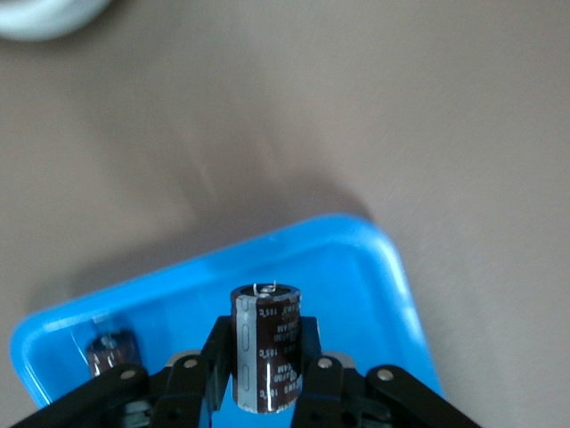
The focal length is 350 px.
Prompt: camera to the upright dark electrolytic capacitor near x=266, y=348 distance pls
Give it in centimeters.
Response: 13.0

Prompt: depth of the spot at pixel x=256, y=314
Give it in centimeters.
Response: 12.9

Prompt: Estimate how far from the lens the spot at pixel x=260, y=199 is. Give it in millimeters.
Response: 215

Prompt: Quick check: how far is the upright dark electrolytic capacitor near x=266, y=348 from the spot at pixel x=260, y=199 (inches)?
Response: 4.1

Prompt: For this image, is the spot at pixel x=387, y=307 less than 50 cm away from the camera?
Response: Yep.

